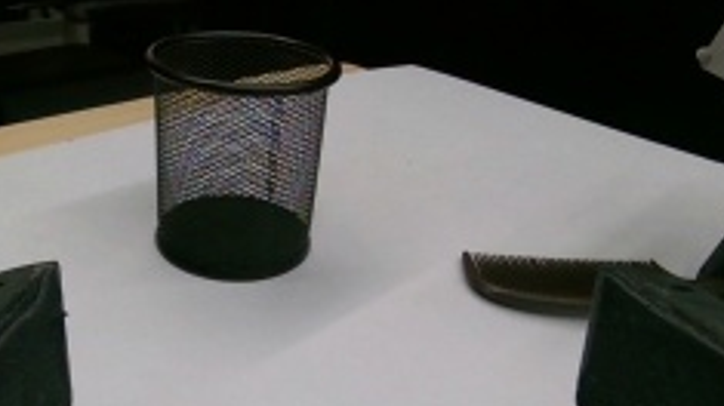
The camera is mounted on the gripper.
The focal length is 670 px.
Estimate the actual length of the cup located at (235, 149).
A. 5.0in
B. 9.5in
A. 5.0in
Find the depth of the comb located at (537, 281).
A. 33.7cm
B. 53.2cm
A. 33.7cm
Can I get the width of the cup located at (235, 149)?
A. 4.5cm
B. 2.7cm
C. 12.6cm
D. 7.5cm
D. 7.5cm
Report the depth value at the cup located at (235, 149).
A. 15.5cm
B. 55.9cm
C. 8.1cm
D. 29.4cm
D. 29.4cm
